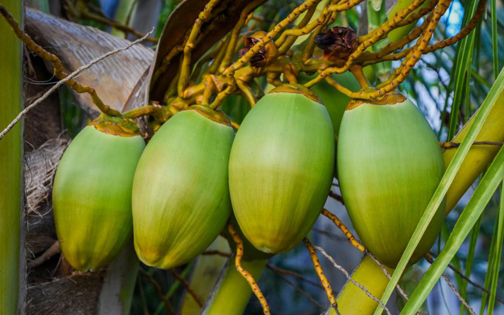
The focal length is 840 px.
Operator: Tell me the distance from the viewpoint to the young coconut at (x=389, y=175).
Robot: About 108.7 cm from the camera.
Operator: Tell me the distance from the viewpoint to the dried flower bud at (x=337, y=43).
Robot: About 122.1 cm from the camera.
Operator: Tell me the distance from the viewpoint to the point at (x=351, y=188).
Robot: About 111.1 cm from the camera.
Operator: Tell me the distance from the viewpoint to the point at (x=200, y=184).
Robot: About 114.5 cm from the camera.
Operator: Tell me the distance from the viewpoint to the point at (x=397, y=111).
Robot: About 113.8 cm from the camera.
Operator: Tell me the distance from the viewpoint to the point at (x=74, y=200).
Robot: About 120.2 cm from the camera.
